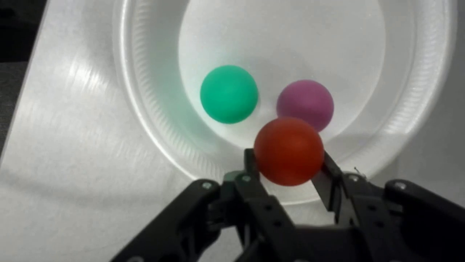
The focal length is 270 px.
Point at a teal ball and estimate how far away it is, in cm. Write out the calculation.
Pixel: (229, 95)
Endpoints: (208, 73), (250, 115)
Apparent size = √((250 - 208)² + (115 - 73)²) = 59 px
Physical size ≈ 4.0 cm
Depth = focal length × physical size / apparent size = 270 × 4.0 / 59 = 18.3 cm
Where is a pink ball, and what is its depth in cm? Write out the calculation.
Pixel: (305, 103)
Endpoints: (281, 93), (333, 113)
Apparent size = √((333 - 281)² + (113 - 93)²) = 56 px
Physical size ≈ 3.8 cm
Depth = focal length × physical size / apparent size = 270 × 3.8 / 56 = 18.3 cm
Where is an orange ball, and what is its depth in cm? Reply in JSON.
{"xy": [288, 151], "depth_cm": 13.6}
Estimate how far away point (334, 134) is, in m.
0.218
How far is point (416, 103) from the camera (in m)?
0.194
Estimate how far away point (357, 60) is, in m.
0.201
